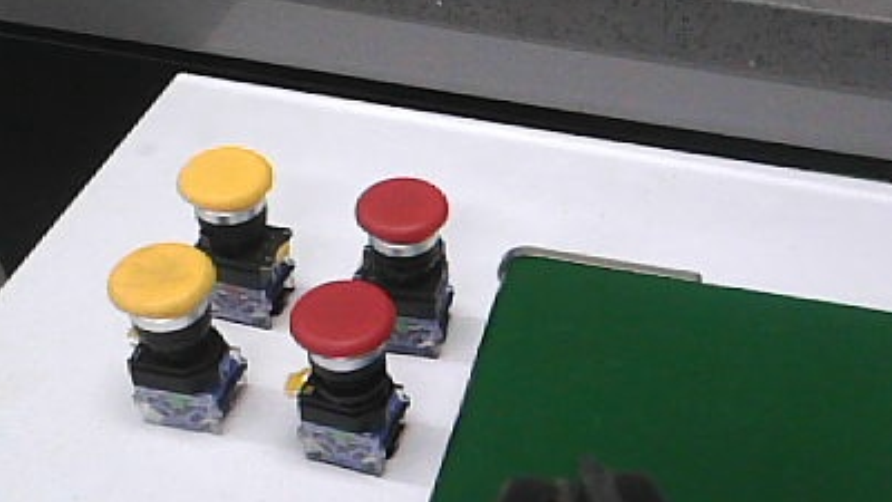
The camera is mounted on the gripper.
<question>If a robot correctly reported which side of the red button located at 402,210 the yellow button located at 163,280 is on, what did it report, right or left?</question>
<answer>left</answer>
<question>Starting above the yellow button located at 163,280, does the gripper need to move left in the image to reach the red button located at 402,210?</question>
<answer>no</answer>
